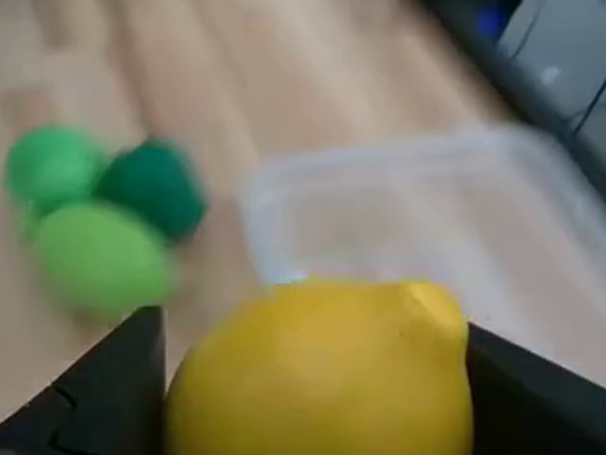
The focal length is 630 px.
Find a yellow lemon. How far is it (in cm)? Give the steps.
Pixel: (319, 401)
Edge pixels: (166, 428), (469, 428)
Size in pixels = 469 - 166 = 303 px
Physical size: about 4.2 cm
Distance from the camera = focal length * physical size / size in pixels = 630 * 4.2 / 303 = 8.7 cm
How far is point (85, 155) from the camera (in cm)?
32.9
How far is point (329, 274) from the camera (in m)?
0.346
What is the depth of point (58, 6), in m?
0.461
